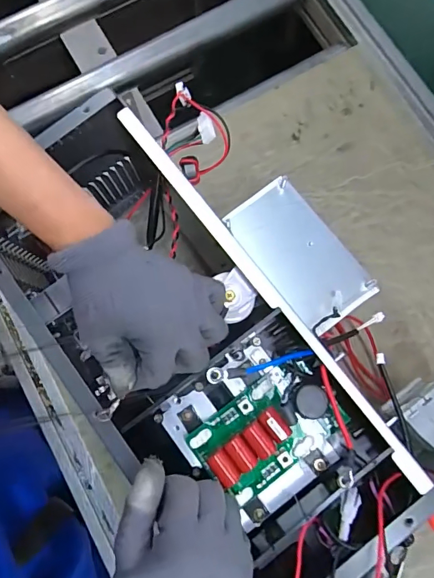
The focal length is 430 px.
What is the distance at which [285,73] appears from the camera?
25.24 inches

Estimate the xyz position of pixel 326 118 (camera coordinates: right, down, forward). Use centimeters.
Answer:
(15.6, -24.3, 61.0)

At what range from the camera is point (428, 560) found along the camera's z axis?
1.626 feet

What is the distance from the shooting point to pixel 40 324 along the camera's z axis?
35.0cm

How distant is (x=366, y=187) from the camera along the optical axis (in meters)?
0.588

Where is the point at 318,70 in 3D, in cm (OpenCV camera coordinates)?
(14.8, -31.9, 62.4)

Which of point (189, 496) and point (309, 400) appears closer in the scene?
point (189, 496)

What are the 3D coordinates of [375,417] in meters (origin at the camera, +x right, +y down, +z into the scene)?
(0.123, 0.100, 0.332)

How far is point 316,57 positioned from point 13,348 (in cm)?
59.9

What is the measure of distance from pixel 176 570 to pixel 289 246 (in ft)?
0.971

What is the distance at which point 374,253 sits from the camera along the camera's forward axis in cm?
57.2

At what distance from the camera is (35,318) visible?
13.85 inches

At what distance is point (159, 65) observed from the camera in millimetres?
687

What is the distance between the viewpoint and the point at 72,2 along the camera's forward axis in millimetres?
677

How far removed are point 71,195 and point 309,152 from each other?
398 mm

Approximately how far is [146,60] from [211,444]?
0.587 metres

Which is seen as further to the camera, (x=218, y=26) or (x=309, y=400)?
(x=218, y=26)

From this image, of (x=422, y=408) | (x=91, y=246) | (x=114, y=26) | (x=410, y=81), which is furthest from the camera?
(x=114, y=26)

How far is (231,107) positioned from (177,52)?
0.151m

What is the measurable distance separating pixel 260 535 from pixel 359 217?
0.410m

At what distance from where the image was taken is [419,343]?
21.62 inches

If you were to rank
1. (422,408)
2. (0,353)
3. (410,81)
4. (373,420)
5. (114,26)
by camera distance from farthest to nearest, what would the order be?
(114,26), (410,81), (0,353), (422,408), (373,420)

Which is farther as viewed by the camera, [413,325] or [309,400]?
[413,325]
